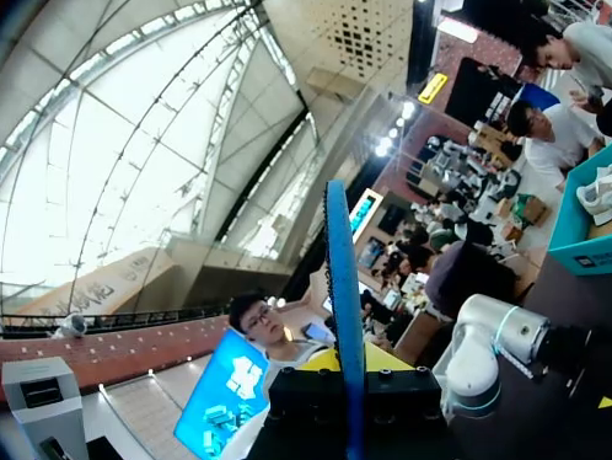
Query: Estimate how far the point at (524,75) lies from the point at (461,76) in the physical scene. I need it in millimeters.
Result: Approx. 1736 millimeters
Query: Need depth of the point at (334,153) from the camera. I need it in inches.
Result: Approx. 261.3 inches
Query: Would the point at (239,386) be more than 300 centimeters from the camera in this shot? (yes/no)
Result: No
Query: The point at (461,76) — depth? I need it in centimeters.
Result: Approx. 476.0 centimeters
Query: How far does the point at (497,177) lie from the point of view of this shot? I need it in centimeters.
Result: Approx. 349.6 centimeters
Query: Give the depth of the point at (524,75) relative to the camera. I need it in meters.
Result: Approx. 3.811 meters
